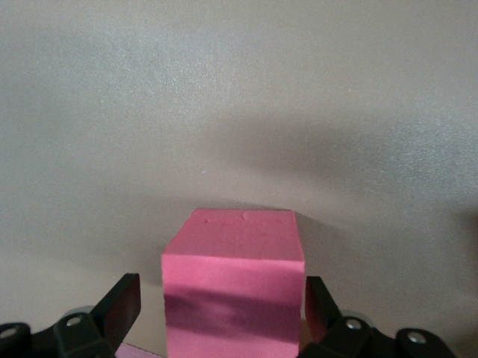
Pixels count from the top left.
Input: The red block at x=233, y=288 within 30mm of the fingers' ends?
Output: nope
